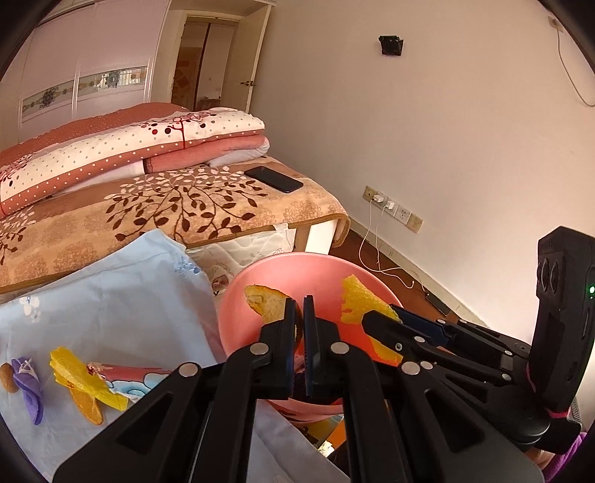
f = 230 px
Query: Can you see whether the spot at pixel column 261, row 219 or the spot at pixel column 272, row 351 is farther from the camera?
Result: The spot at pixel column 261, row 219.
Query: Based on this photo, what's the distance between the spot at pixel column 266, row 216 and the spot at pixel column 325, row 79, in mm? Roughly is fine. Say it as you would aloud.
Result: One thousand five hundred one millimetres.
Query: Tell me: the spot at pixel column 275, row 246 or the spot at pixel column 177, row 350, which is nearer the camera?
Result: The spot at pixel column 177, row 350.
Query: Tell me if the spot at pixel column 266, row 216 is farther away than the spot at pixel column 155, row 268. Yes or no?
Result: Yes.
